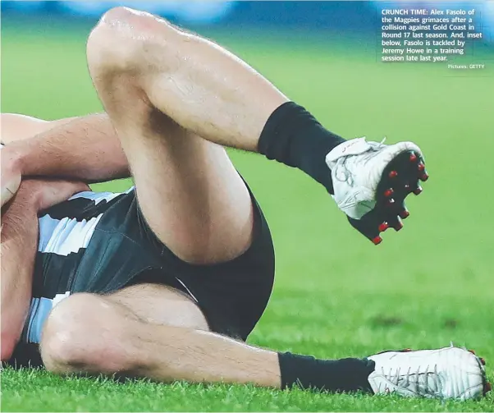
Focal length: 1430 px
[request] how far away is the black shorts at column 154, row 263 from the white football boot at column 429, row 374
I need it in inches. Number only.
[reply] 18.5
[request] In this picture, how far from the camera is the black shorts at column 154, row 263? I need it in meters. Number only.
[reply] 2.277
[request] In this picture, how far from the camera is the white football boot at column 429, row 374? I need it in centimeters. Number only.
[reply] 214.5
